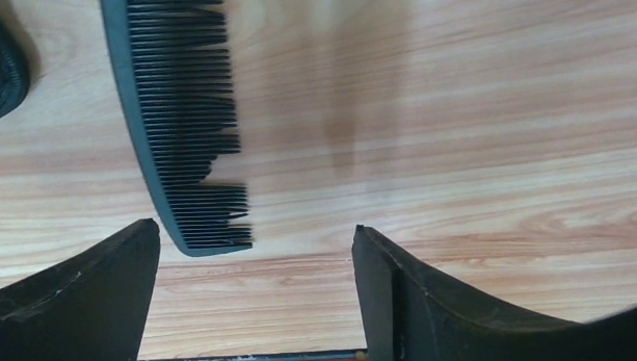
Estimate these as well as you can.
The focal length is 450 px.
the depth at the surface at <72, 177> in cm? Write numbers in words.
Fifteen centimetres.
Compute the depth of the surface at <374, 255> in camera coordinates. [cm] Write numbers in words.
Twelve centimetres.
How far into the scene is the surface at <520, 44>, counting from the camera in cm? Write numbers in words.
Thirteen centimetres.
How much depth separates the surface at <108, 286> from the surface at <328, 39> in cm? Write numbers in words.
Three centimetres.
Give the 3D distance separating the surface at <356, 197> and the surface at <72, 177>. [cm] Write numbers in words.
Ten centimetres.
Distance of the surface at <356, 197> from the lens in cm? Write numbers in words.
Seventeen centimetres.
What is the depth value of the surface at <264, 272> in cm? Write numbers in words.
Nineteen centimetres.
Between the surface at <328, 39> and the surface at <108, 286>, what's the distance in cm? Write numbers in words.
Nine centimetres.
